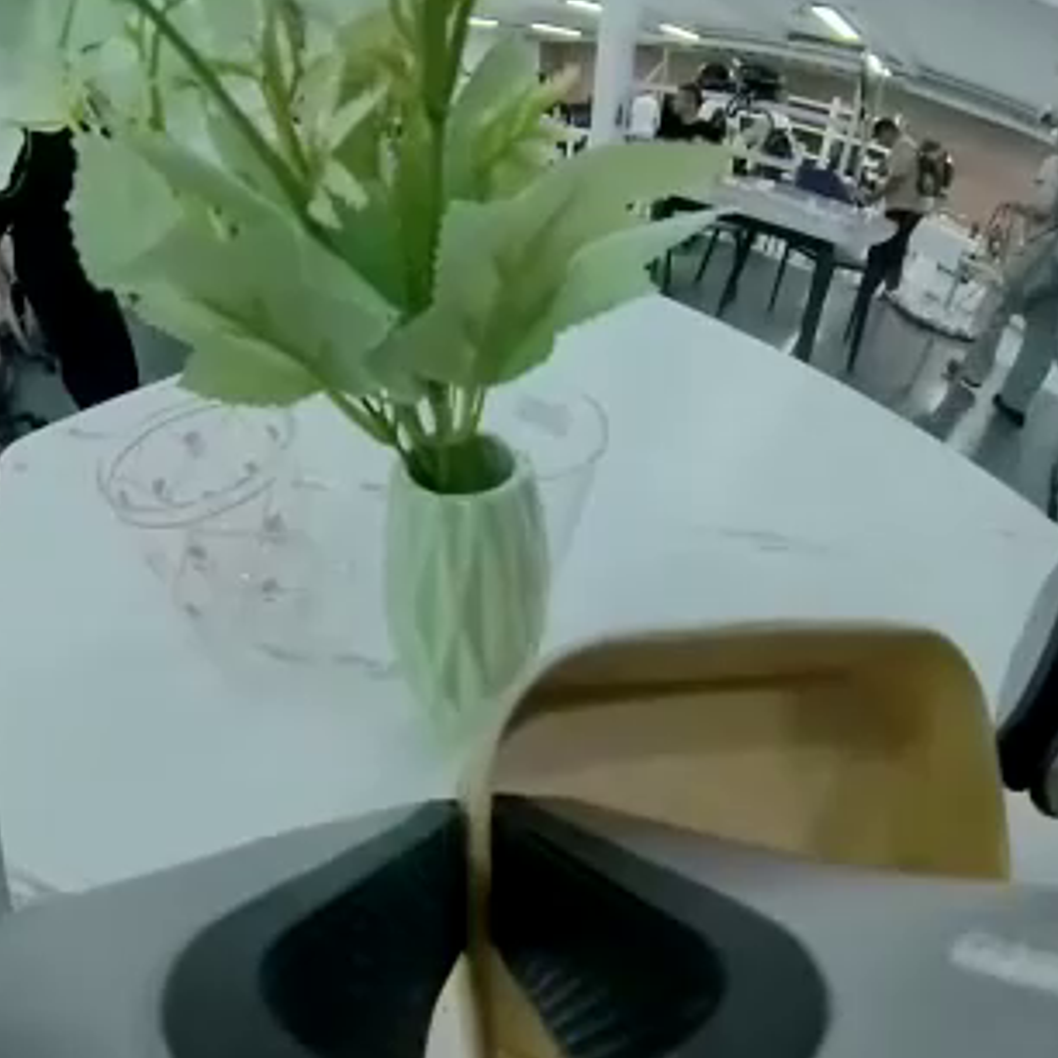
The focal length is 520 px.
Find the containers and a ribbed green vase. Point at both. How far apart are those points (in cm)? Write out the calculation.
Containers: at (790, 734), depth ≈ 14.2 cm
Ribbed green vase: at (461, 592), depth ≈ 13.9 cm
Difference in the image plane ≈ 11.2 cm
Depth difference = 14.2 - 13.9 = 0.3 cm
Total distance = √(difference in the image plane² + depth difference²) = √(11.2² + 0.3²) = 11.2 cm
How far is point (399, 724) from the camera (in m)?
0.212
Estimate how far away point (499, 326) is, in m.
0.092
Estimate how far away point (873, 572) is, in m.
0.265
